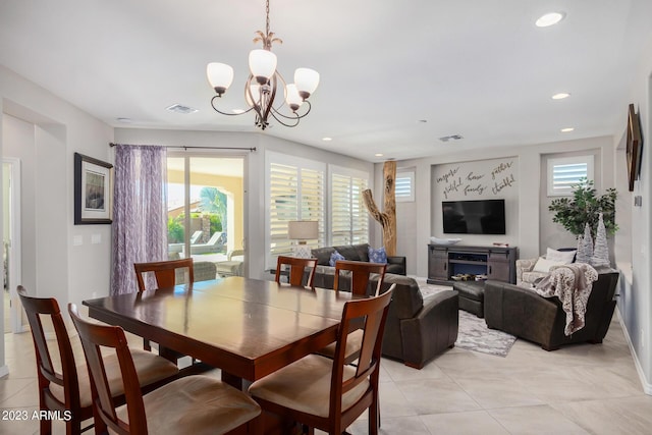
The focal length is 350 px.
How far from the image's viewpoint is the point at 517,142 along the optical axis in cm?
609

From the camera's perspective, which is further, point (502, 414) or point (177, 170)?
point (177, 170)

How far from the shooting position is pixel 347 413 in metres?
1.61

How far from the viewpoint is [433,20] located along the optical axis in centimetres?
233

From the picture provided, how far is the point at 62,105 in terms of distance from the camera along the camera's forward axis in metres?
3.87

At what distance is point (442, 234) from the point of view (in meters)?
7.43

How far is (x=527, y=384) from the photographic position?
2854 mm

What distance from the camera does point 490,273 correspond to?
640 centimetres

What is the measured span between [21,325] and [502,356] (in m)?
5.46

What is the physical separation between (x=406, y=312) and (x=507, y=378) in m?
0.99

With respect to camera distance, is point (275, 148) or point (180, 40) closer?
point (180, 40)

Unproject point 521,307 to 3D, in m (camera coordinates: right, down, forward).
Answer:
(2.13, 0.98, 3.78)

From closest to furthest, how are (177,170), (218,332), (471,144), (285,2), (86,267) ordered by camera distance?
(218,332), (285,2), (86,267), (177,170), (471,144)

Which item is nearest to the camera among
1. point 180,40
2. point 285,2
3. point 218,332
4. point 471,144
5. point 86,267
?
point 218,332

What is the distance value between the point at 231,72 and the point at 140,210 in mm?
3458

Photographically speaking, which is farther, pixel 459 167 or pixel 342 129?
pixel 459 167

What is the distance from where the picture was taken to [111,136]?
4902 millimetres

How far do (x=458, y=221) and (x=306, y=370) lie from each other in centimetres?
601

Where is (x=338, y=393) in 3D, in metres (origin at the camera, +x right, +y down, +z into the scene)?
(0.06, 0.77, 1.50)

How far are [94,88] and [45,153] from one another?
1.09 metres

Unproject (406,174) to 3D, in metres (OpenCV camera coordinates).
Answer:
(1.86, -0.98, 7.94)

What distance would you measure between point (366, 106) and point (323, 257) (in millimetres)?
2475

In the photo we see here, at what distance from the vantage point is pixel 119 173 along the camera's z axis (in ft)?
15.9
